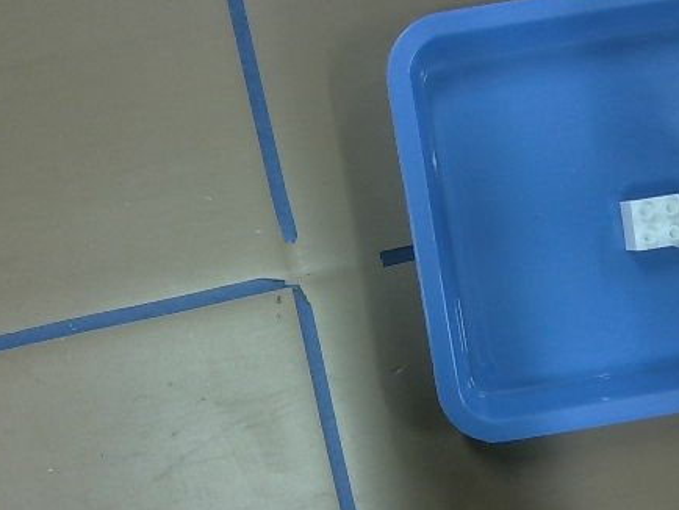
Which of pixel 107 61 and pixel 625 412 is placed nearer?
pixel 625 412

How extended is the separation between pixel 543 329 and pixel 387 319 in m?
0.10

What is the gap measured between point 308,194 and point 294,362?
11.0cm

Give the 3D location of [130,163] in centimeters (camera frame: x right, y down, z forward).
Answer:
(-13.4, -5.9, 48.0)

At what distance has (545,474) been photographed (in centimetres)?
47.4

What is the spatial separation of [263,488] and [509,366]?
0.18 meters

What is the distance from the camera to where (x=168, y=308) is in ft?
1.58

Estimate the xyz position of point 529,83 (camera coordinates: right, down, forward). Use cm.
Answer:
(12.3, -11.1, 46.4)

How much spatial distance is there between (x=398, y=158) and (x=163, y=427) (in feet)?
0.77

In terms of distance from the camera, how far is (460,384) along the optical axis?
0.45 meters

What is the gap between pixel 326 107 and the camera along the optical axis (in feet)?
1.55

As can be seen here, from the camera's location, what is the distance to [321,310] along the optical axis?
1.568 ft

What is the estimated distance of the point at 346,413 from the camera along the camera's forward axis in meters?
0.48

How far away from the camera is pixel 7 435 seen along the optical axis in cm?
49.1

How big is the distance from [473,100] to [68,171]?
26.6cm

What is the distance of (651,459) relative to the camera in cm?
47.0

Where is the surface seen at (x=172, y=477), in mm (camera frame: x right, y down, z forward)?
(-110, 148, 487)

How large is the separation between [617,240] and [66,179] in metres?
0.36

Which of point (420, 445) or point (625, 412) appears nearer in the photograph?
point (625, 412)

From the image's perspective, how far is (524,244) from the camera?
46.8 cm
